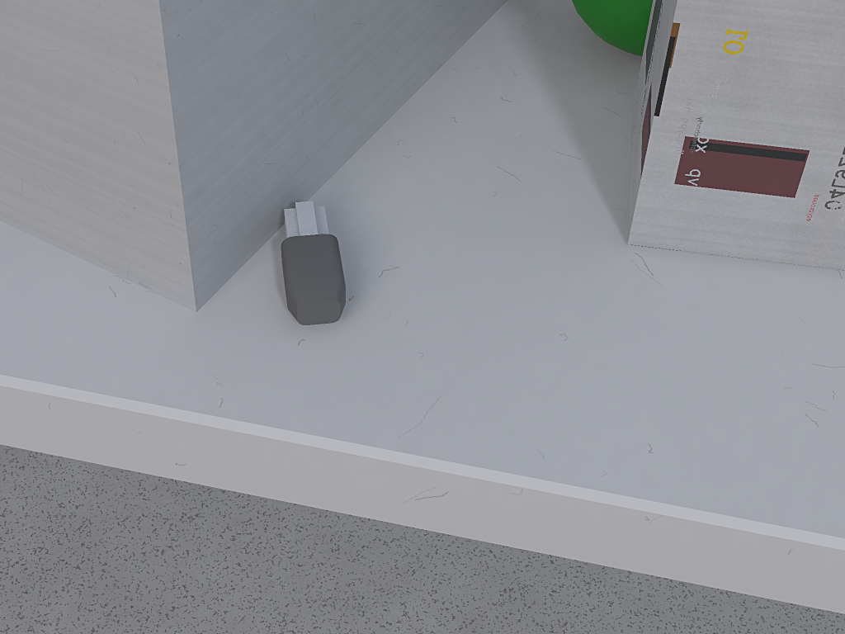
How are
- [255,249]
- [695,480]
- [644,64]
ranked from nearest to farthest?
[695,480], [255,249], [644,64]

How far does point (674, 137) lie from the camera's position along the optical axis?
0.36m

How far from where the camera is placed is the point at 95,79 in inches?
12.57

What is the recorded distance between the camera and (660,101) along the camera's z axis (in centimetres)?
34.9

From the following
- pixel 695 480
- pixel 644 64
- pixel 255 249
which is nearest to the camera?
pixel 695 480

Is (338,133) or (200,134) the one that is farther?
(338,133)

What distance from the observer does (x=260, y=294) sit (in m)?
0.37

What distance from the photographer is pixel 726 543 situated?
1.063 feet

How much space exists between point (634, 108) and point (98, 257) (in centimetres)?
17.7

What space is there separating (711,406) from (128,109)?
6.57 inches

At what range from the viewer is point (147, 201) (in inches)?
13.38

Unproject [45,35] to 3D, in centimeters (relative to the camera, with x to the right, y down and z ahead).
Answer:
(-9.1, -6.8, 31.9)

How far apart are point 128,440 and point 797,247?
195mm

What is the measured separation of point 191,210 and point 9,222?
0.07 meters

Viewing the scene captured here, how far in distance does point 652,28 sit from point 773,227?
0.07m

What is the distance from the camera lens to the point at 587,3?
1.408ft

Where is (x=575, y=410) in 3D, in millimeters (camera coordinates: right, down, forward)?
(40, 24, 341)

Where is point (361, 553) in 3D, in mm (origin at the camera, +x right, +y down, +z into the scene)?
(-54, 208, 1156)

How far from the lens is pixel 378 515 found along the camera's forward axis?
34.7 cm

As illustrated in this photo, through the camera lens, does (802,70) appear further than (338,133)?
No

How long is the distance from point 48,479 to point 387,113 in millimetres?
872

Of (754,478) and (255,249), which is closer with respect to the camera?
(754,478)

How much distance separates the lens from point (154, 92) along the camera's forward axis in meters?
0.31
